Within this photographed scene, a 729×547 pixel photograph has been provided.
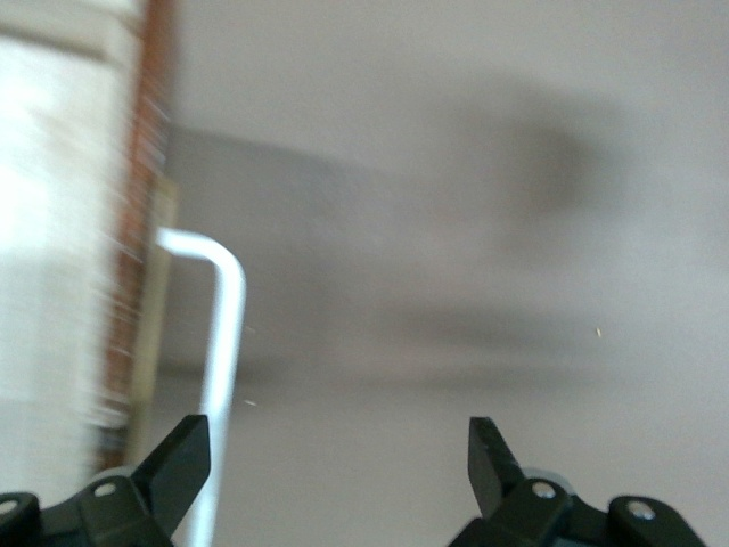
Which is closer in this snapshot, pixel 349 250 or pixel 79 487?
pixel 79 487

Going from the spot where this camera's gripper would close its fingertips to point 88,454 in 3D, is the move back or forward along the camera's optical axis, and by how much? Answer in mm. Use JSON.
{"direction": "forward", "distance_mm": 29}

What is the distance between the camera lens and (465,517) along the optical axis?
39.1 cm

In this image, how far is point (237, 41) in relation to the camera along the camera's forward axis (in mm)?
305

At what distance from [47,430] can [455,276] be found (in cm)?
28.4

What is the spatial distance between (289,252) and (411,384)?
147 mm

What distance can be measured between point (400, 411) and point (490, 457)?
247 millimetres

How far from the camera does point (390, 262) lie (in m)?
0.35

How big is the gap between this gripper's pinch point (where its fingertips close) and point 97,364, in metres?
0.11

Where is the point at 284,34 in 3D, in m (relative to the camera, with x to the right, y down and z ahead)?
(-0.060, -0.174, 0.313)

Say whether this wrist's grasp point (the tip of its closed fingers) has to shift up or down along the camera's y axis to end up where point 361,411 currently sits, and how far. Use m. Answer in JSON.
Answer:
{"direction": "down", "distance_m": 0.045}

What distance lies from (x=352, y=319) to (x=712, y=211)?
1.260ft

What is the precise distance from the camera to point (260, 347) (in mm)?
329

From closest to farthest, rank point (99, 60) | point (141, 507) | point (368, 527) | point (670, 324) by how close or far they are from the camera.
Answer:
point (141, 507), point (99, 60), point (368, 527), point (670, 324)

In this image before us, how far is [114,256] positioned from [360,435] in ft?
0.79

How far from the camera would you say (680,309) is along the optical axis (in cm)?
44.0

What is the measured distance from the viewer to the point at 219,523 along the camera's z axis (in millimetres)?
332

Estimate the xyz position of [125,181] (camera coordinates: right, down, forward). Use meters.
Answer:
(-0.104, -0.042, 0.188)

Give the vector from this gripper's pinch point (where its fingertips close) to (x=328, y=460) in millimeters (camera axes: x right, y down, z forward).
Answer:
(-21, 84, 187)

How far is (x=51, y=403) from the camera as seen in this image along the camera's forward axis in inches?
7.39

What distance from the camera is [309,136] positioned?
0.33m

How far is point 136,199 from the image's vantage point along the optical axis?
0.19 m

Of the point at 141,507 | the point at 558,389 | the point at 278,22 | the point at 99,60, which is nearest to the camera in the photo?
the point at 141,507

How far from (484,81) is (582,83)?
0.321ft

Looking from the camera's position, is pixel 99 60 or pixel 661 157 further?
pixel 661 157

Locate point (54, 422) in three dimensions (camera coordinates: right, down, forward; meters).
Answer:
(-0.135, 0.062, 0.189)

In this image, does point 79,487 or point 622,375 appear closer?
point 79,487
